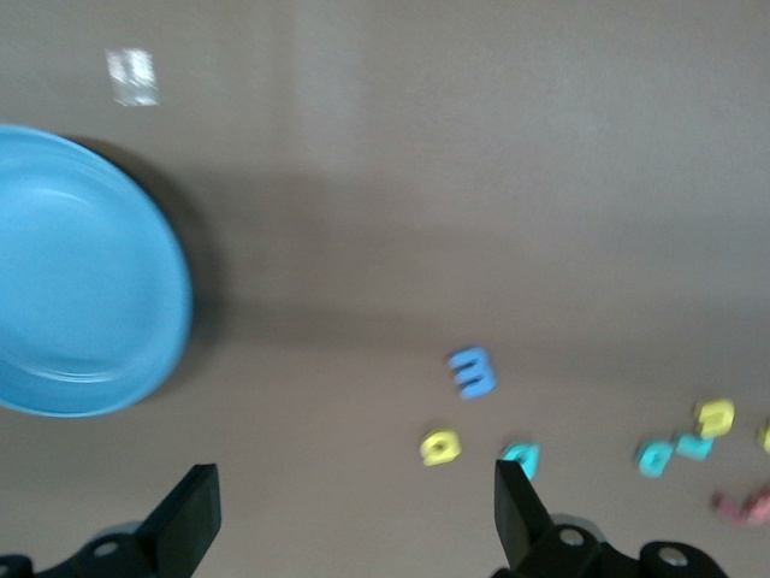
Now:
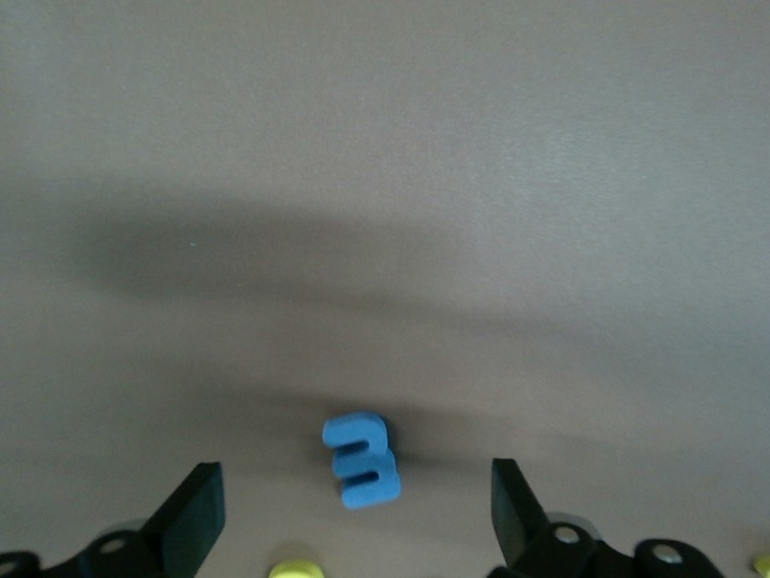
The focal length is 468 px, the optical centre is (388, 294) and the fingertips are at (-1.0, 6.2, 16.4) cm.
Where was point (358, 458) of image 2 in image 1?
[469, 371]
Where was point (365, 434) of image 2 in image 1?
[474, 357]
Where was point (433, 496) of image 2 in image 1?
[512, 388]
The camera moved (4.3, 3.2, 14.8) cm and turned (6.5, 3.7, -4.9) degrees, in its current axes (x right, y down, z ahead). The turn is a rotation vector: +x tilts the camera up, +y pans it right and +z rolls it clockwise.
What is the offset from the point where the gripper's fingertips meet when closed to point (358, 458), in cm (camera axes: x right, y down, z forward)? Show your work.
Same point in image 1: (469, 371)
Lens distortion: small
Without the rotation = (469, 371) rotated by (-6.5, -3.7, 4.9) degrees = (431, 431)
Disparity in x = 431 - 358 = 73 px
Pixels from centre = 431 - 388 = 43 px
Depth = (focal length * move right - pixels from centre * move ahead) / disparity = (468 * 4.3 - 43 * 14.8) / 73 = (2012.4 - 636.4) / 73 = 1376 / 73 = 18.8 cm
Right of the camera = (x - centre x) * depth / focal length = (358 - 388) * 18.8 / 468 = -1.2 cm
Down from the camera = (y - centre y) * depth / focal length = (458 - 294) * 18.8 / 468 = 6.6 cm
From the fingertips = (right, down, depth) - fingertips = (-1.2, 6.6, 18.8) - (-1.0, 6.2, 16.4) = (-0.2, 0.4, 2.4) cm
Between the fingers? no
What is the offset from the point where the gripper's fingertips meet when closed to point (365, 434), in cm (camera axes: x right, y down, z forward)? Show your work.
Same point in image 1: (474, 357)
Lens distortion: small
Without the rotation = (474, 357) rotated by (-6.5, -3.7, 4.9) degrees = (437, 417)
Disparity in x = 437 - 365 = 72 px
Pixels from centre = 437 - 388 = 49 px
Depth = (focal length * move right - pixels from centre * move ahead) / disparity = (468 * 4.3 - 49 * 14.8) / 72 = (2012.4 - 725.2) / 72 = 1287.2 / 72 = 17.9 cm
Right of the camera = (x - centre x) * depth / focal length = (365 - 388) * 17.9 / 468 = -0.9 cm
Down from the camera = (y - centre y) * depth / focal length = (434 - 294) * 17.9 / 468 = 5.4 cm
From the fingertips = (right, down, depth) - fingertips = (-0.9, 5.4, 17.9) - (-1.0, 6.2, 16.4) = (0.1, -0.8, 1.5) cm
Between the fingers? maybe
